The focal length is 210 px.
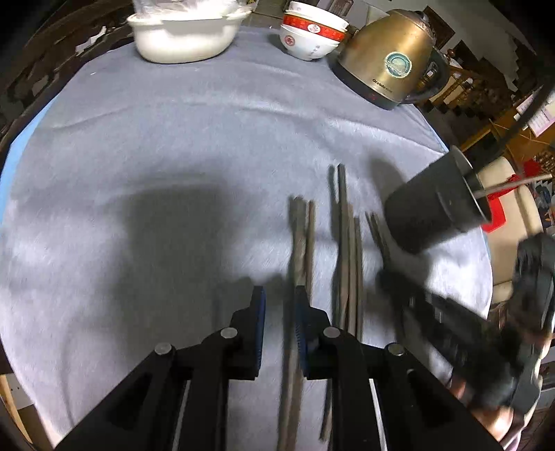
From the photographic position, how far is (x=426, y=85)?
28.6cm

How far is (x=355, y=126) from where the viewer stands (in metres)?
0.249

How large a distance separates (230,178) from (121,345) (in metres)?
0.148

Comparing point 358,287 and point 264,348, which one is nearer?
point 264,348

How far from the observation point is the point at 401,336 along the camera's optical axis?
165 mm

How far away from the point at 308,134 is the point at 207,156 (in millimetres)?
112

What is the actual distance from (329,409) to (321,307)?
8.7 cm

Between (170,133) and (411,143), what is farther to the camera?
(411,143)

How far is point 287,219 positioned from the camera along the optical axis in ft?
0.541

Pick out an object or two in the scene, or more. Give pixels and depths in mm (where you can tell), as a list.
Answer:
- grey cloth (156, 138): 152 mm
- white pot (184, 31)
- brass electric kettle (389, 59)

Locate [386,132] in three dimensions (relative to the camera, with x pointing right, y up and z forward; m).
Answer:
(0.174, 0.169, 0.277)

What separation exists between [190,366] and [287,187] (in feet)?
0.493

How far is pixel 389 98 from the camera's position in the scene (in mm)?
291

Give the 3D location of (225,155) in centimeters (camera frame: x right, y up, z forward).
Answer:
(-4.3, 7.0, 16.8)

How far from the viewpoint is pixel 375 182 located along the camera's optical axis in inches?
8.60

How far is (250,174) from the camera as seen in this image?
0.553ft

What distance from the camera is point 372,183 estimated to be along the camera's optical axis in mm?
216

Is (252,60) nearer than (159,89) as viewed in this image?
No
